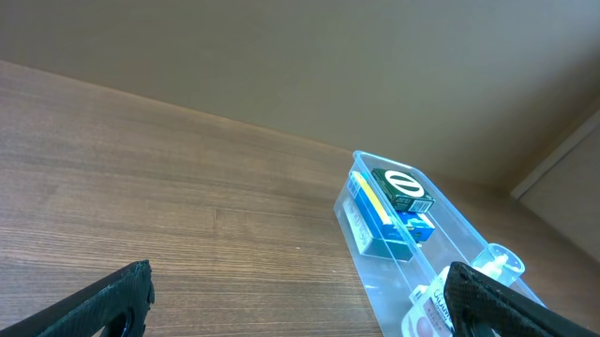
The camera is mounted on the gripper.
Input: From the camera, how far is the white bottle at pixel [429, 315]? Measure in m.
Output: 0.26
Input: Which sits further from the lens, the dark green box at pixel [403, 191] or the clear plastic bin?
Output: dark green box
